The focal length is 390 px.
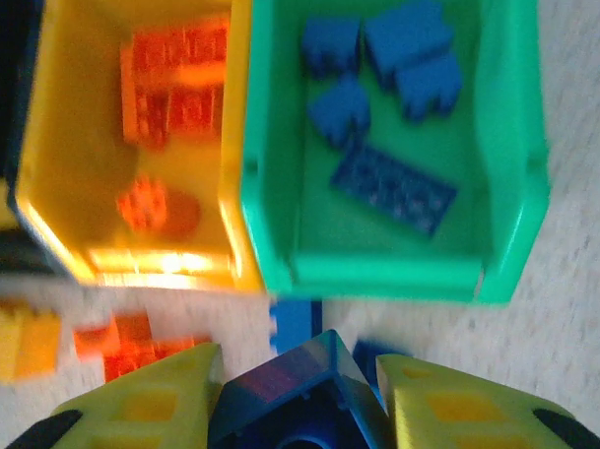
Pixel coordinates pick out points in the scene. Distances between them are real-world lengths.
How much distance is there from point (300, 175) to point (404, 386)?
0.17m

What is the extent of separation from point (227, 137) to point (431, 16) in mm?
130

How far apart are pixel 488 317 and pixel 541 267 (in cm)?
3.9

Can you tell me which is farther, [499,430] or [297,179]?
[297,179]

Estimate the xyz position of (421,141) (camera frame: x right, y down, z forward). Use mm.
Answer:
(71, -49, 227)

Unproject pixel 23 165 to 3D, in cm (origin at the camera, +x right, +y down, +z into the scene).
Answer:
(-14.3, -3.0, 19.7)

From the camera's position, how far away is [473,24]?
215 mm

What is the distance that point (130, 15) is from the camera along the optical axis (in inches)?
9.32

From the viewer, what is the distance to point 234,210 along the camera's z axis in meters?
0.17

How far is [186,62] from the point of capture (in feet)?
0.74

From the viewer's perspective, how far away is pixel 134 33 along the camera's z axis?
25.0 cm

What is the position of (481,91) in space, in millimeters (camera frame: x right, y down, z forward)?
(89, -65, 188)

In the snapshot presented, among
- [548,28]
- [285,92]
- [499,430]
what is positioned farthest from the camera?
[548,28]

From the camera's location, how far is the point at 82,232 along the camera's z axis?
22.5cm

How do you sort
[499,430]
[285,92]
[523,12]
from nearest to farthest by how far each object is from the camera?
[499,430] → [523,12] → [285,92]

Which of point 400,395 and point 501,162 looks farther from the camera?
point 501,162

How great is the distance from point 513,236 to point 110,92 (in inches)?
9.51

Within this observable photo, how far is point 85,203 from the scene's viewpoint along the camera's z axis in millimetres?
226

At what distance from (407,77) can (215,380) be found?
0.605 feet

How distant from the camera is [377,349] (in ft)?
0.72

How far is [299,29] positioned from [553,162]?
16.2 centimetres

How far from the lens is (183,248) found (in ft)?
0.69

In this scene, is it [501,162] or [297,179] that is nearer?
[501,162]
